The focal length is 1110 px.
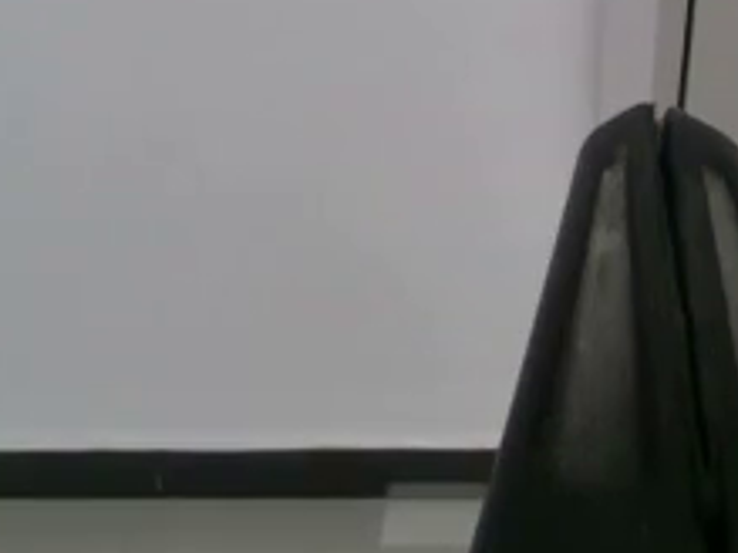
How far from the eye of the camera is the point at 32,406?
2.677ft

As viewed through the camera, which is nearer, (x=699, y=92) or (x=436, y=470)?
(x=699, y=92)

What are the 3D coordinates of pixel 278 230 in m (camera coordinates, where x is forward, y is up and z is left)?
(0.676, 0.029, 0.052)

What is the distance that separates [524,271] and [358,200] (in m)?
0.112

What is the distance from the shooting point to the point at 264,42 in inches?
22.98

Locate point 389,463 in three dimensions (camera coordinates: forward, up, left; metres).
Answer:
(0.820, -0.135, -0.017)

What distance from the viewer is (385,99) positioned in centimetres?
59.9

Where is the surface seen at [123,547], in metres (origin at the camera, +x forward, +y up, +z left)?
(0.851, -0.194, 0.173)

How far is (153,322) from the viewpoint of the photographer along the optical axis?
0.744 metres

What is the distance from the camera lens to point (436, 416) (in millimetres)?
790

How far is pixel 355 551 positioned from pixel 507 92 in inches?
15.49

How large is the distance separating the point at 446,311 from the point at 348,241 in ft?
0.276

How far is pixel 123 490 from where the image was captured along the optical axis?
0.866 meters

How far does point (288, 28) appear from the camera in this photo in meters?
0.577

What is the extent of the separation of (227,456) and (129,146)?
27.7cm

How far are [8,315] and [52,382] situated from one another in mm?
67

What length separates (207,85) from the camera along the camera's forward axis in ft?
1.996

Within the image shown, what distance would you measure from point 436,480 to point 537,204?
0.281 m

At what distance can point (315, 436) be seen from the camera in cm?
81.4
